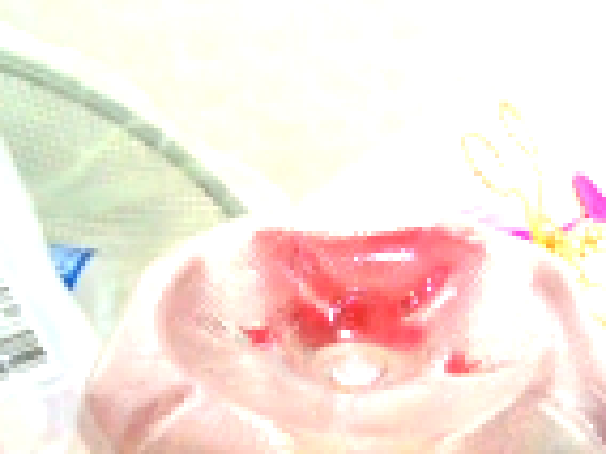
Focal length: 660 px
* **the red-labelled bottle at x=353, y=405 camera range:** 68 mm
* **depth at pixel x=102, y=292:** 255 mm
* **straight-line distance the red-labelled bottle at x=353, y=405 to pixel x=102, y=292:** 204 mm
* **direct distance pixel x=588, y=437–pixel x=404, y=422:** 19 mm
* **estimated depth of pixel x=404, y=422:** 64 mm
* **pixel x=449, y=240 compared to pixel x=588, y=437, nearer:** pixel x=588, y=437
